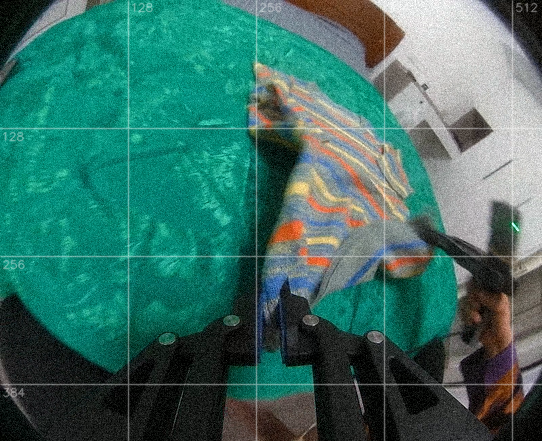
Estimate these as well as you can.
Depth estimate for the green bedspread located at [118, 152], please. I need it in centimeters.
15.5 centimetres
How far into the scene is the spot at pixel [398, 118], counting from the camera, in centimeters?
139.7 centimetres
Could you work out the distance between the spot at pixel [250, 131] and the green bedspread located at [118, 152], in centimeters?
15.5 centimetres
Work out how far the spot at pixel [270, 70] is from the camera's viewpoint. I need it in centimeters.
34.9 centimetres
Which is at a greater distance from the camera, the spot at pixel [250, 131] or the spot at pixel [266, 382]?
the spot at pixel [250, 131]
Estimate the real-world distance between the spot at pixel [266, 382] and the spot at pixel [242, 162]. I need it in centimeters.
23.8 centimetres
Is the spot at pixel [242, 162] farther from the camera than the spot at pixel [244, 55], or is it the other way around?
the spot at pixel [244, 55]
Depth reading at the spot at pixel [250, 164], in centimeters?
22.4 centimetres
